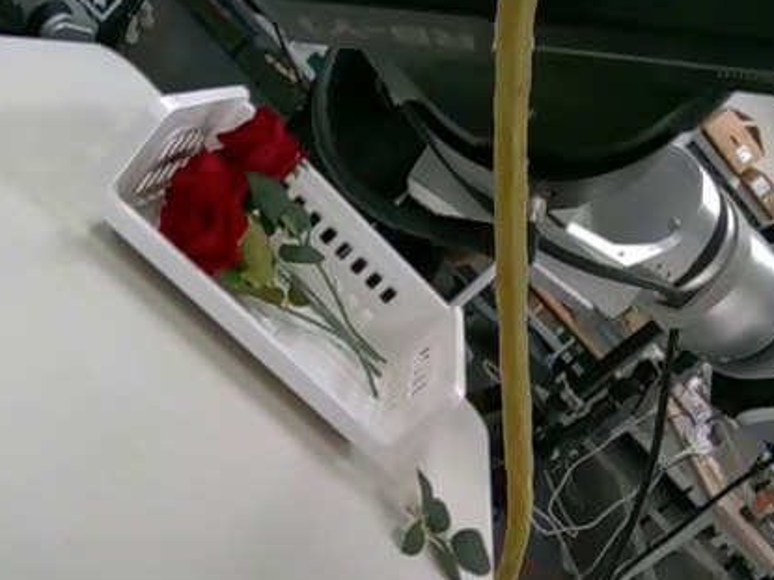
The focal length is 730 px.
Operator: Pick the nearer of the red rose at 204,207 and the white slotted box at 424,370.
Robot: the red rose
Operator: How wide is the red rose at 204,207, so I know how far to open the claw?
Robot: 7.4 centimetres
Operator: How far does the red rose at 204,207 sit from the white slotted box at 424,370?
Robot: 28.0 centimetres
